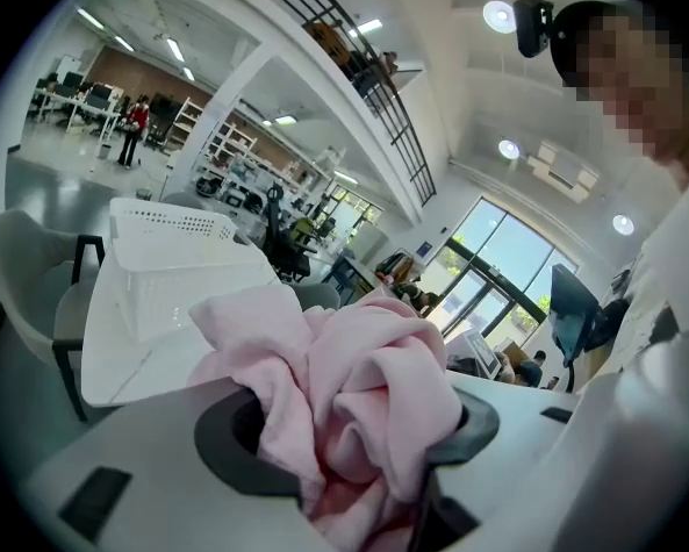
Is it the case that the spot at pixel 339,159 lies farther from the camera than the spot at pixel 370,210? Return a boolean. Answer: False
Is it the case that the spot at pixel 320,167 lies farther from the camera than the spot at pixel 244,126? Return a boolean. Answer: False
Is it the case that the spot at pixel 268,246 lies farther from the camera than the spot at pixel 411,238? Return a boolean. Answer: False
